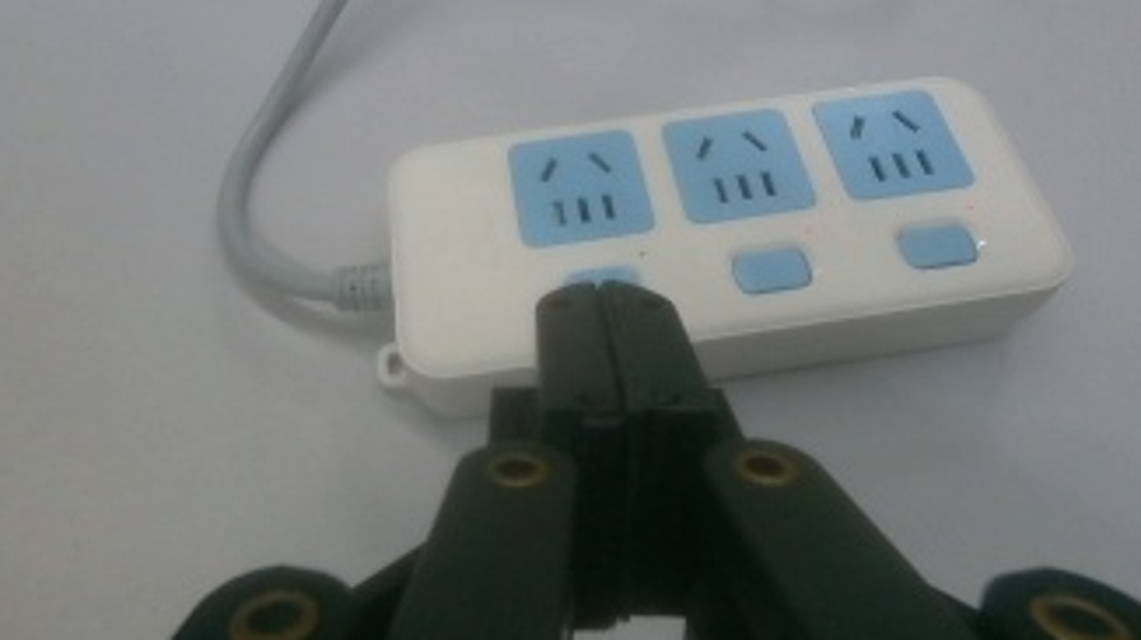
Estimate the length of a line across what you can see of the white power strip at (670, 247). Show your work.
Physical size ≈ 16.4 cm
Edge pixels: (395, 288), (1036, 195)
Apparent size = √((1036 − 395)² + (288 − 195)²) = 648 px
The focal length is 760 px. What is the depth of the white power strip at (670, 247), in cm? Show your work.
Distance = focal length × physical size / apparent size = 760 × 16.4 / 648 = 19.2 cm
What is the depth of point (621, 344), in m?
0.096
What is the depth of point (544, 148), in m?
0.207
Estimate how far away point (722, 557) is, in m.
0.067
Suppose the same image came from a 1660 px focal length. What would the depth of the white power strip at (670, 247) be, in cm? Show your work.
Distance = focal length × physical size / apparent size = 1660 × 16.4 / 648 = 42.0 cm
